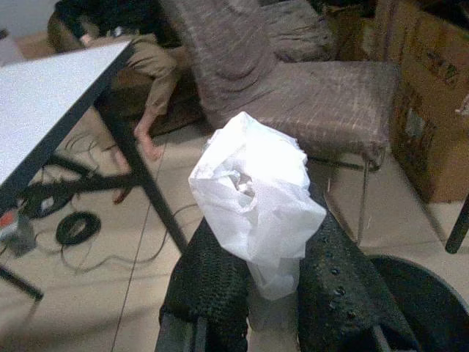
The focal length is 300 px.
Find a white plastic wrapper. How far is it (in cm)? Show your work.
Pixel: (250, 181)
Opposite edges: (223, 128), (298, 264)
Size in the image = √((298 - 223)² + (264 - 128)²) = 155 px
Actual size ≈ 3.6 cm
Distance from the camera = focal length × actual size / size in the image = 300 × 3.6 / 155 = 7.0 cm
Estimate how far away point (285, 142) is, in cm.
7.6
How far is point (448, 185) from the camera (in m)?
0.876
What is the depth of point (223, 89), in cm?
77.0
